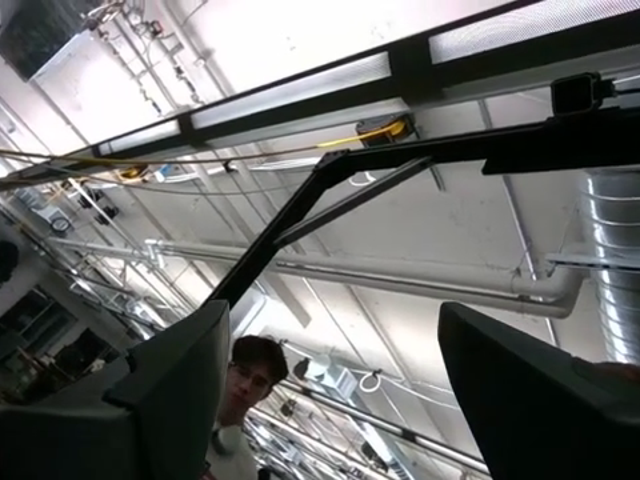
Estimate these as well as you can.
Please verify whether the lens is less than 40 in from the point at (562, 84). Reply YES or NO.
YES

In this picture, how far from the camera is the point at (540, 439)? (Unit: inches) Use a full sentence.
Seen from the camera, the point at (540, 439) lies at a depth of 3 in.

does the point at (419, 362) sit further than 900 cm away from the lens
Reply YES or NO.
NO

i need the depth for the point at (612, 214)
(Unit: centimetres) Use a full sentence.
The point at (612, 214) is at a depth of 169 cm.

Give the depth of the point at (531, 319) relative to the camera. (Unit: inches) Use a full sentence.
The depth of the point at (531, 319) is 111 in.

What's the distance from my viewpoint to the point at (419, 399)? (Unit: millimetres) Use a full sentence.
Seen from the camera, the point at (419, 399) lies at a depth of 4374 mm.

